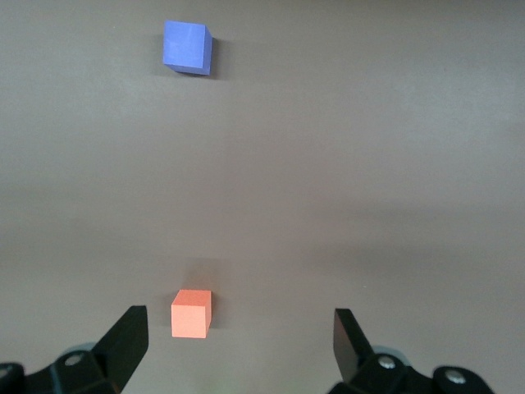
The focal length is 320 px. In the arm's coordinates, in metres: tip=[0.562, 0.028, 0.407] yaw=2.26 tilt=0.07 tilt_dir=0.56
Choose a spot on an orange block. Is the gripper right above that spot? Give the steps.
Orange block: pixel (192, 313)
Where the gripper would land: (258, 190)
Offset right in the image ≈ -0.118 m
Offset up in the image ≈ -0.207 m
Image right, in the arm's axes = (cos(yaw), sin(yaw)) = (cos(2.26), sin(2.26)) = (-0.636, 0.772)
Image up, in the arm's axes = (-sin(yaw), cos(yaw)) = (-0.772, -0.636)
Move = offset right × image right + offset up × image up = -0.118 × (-0.636, 0.772) + (-0.207) × (-0.772, -0.636) = (0.235, 0.041) m
Goal = tip + move = (0.562, 0.028) + (0.235, 0.041) = (0.797, 0.069) m
Length of the move = √(0.235² + 0.041²) = 0.239 m
Lined up (within 0.02 m)? 0.239 ≥ 0.02, so no
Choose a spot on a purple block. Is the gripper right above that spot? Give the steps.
Purple block: pixel (187, 47)
Where the gripper would land: (258, 190)
Offset right in the image ≈ -0.098 m
Offset up in the image ≈ 0.224 m
Image right, in the arm's axes = (cos(yaw), sin(yaw)) = (cos(2.26), sin(2.26)) = (-0.636, 0.772)
Image up, in the arm's axes = (-sin(yaw), cos(yaw)) = (-0.772, -0.636)
Move = offset right × image right + offset up × image up = -0.098 × (-0.636, 0.772) + 0.224 × (-0.772, -0.636) = (-0.111, -0.218) m
Goal = tip + move = (0.562, 0.028) + (-0.111, -0.218) = (0.451, -0.190) m
Length of the move = √((-0.111)² + (-0.218)²) = 0.245 m
Lined up (within 0.02 m)? 0.245 ≥ 0.02, so no
